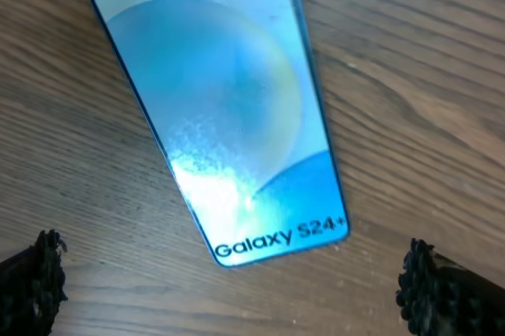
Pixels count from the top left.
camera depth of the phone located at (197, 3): 14 cm.
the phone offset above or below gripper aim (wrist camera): 6 cm up.
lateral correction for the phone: Left.
